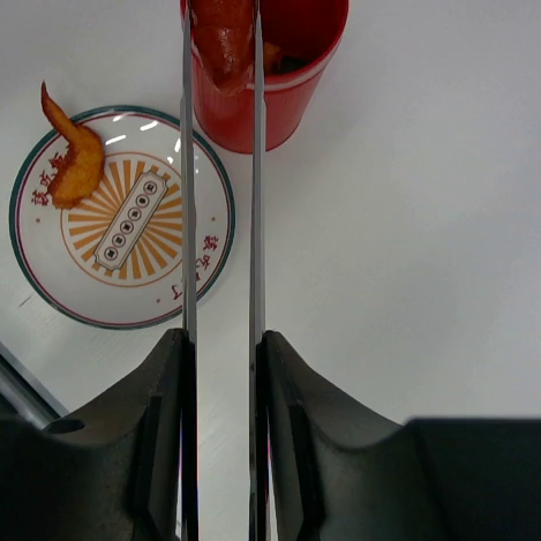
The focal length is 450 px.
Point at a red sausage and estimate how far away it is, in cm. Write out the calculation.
Pixel: (222, 22)
Edges: (196, 47), (253, 47)
Size in pixels = 253 - 196 = 57 px
Real size ≈ 2.5 cm
Depth = focal length · real size / size in pixels = 450 · 2.5 / 57 = 19.7 cm
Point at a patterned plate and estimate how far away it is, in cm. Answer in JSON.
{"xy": [102, 258], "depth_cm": 41.4}
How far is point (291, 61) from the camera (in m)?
0.39
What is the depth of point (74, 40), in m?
0.42
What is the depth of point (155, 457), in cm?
7.5
